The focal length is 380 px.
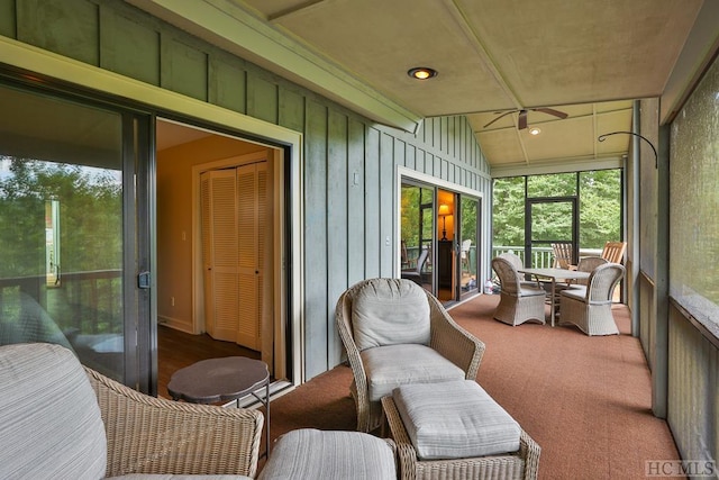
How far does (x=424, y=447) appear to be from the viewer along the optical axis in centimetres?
160

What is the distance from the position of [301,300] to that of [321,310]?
0.30 meters

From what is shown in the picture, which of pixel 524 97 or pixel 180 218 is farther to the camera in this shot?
pixel 180 218

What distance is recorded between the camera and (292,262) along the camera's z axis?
3092 millimetres

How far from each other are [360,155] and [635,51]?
2.31m

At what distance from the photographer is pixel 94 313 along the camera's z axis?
1.95m

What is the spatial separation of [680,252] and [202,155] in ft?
14.9

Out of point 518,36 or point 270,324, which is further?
point 270,324

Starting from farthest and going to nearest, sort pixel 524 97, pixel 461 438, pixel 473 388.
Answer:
pixel 524 97, pixel 473 388, pixel 461 438

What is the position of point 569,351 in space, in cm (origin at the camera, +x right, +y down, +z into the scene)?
(231, 122, 416)

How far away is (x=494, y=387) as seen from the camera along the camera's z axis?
3143mm

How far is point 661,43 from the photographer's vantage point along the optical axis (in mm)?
2227

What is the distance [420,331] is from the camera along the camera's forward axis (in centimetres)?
279

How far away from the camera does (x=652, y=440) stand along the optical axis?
2342mm

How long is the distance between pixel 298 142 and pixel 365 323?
1561 mm

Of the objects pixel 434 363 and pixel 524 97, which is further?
pixel 524 97

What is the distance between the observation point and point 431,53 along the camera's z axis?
99.3 inches

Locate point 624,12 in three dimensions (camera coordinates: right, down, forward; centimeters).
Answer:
(138, -119, 198)

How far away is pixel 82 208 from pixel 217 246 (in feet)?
8.44

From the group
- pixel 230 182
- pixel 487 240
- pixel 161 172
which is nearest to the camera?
pixel 230 182

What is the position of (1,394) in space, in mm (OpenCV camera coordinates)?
(-989, 425, 1045)

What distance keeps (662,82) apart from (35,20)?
12.4 feet

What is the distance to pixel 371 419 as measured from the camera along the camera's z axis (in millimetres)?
2229
